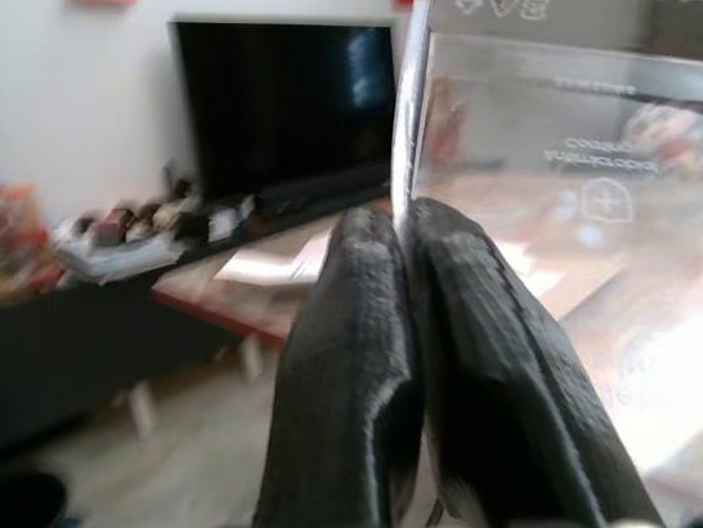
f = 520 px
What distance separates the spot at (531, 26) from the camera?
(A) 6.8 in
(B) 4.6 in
(B) 4.6 in
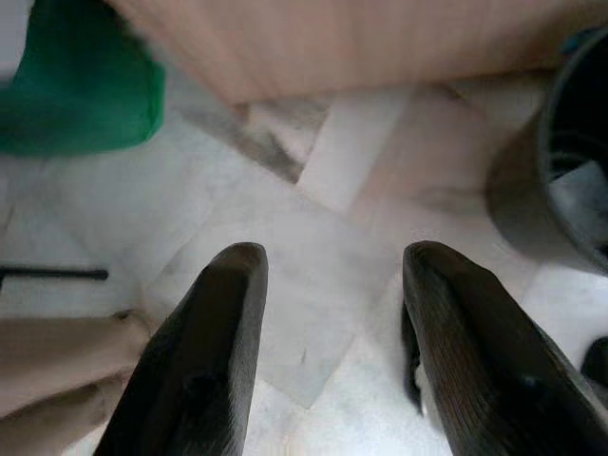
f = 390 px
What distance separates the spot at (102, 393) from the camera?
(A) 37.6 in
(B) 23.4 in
(B) 23.4 in
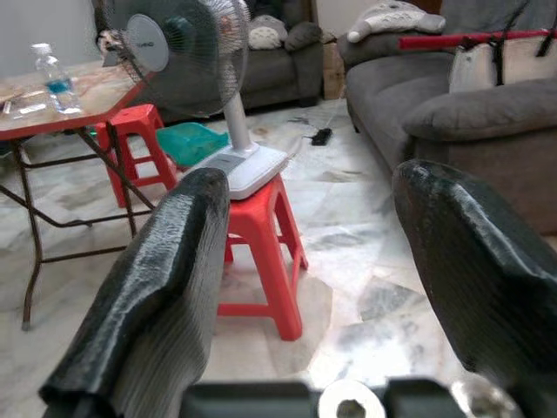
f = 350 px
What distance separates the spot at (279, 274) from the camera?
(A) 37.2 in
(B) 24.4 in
(A) 37.2 in
